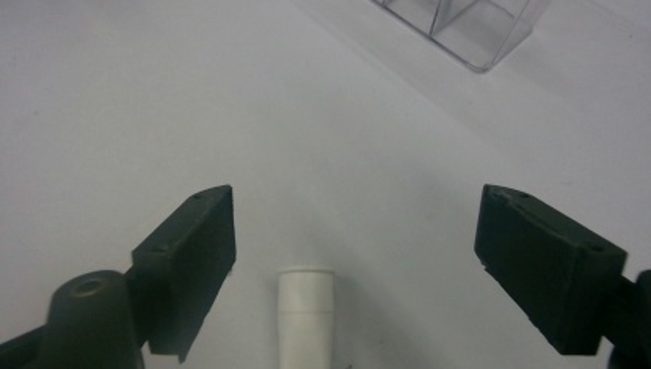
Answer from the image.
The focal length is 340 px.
Prompt: Find the depth of the white tube @ column 306, row 322. Answer in centimeters. Answer in JSON.
Response: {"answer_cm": 14.2}

Prompt: what depth is point column 182, row 46 at
Answer in centimeters. Answer in JSON.
Response: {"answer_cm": 22.9}

Prompt: the depth at point column 80, row 57 in centimeters? Answer in JSON.
Response: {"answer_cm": 22.7}

